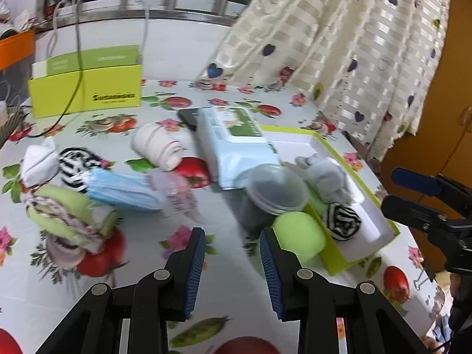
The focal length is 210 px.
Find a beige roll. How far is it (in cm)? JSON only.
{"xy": [160, 149], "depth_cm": 25.9}
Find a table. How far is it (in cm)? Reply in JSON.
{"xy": [239, 297], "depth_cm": 18.0}
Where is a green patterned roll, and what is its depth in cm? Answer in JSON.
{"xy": [67, 218], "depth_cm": 15.4}
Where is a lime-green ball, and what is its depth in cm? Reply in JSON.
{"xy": [297, 235], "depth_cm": 17.5}
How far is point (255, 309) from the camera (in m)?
0.17
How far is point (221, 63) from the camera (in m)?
0.54
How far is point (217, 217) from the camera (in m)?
0.25
